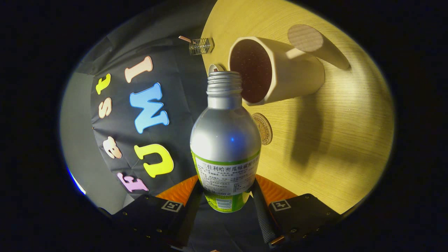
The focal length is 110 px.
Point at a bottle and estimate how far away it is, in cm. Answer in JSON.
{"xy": [224, 138], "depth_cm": 7.8}
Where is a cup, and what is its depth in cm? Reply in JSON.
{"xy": [282, 72], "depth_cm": 7.0}
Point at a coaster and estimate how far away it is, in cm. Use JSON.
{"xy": [261, 121], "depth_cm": 30.4}
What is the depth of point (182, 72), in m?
0.65
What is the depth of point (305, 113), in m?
0.17
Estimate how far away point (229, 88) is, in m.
0.08
